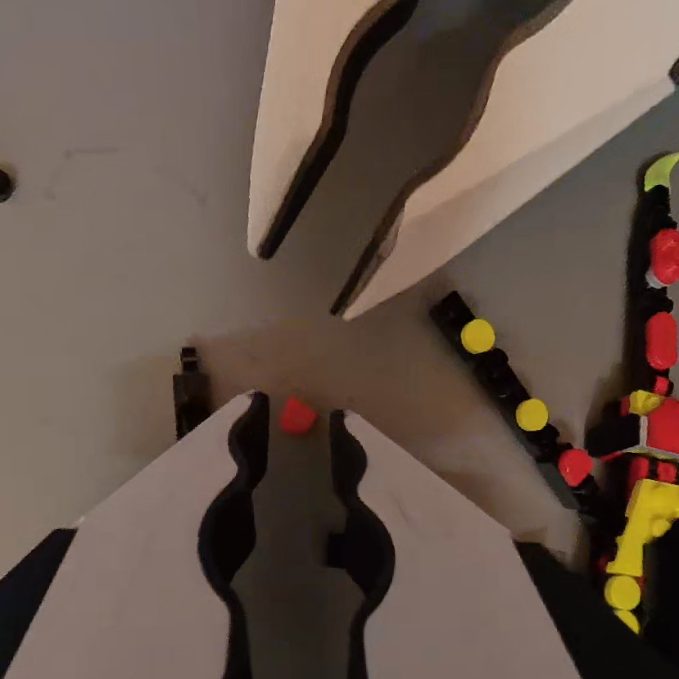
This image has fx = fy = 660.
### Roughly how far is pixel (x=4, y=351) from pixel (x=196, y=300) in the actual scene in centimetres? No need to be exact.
About 4 cm

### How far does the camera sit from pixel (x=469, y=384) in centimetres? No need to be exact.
About 18 cm

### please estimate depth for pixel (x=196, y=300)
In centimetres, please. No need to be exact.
About 16 cm

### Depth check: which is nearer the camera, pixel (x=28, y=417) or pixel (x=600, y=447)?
Pixel (x=28, y=417)

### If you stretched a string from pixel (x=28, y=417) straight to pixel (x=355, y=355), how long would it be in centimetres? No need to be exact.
About 8 cm

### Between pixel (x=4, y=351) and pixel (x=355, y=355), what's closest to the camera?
Pixel (x=4, y=351)

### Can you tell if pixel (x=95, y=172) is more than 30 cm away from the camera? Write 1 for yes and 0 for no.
0

